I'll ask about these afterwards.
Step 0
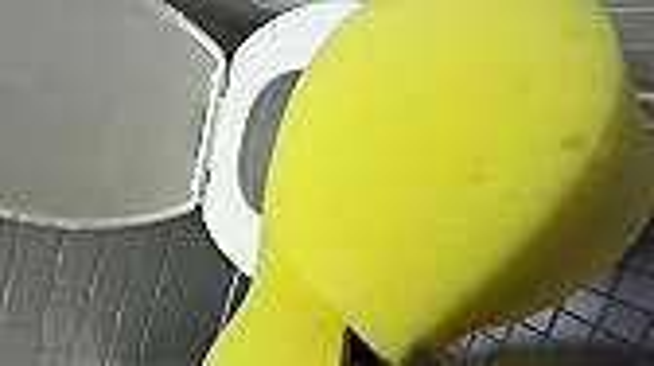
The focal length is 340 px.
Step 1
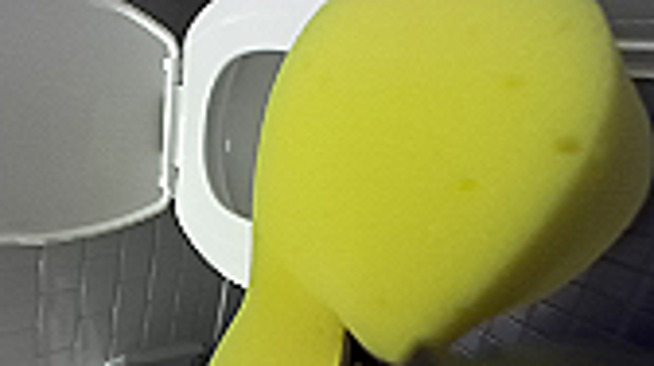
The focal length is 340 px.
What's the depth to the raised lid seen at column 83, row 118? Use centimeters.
48.2cm
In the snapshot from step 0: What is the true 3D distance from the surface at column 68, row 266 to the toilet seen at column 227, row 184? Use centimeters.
50.5cm
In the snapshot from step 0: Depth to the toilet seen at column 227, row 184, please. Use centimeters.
55.2cm
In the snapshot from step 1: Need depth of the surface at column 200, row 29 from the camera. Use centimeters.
48.6cm
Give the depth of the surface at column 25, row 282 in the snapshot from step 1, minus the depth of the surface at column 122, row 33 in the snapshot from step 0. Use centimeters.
21.9cm
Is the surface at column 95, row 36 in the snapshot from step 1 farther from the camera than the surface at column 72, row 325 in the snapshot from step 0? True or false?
false
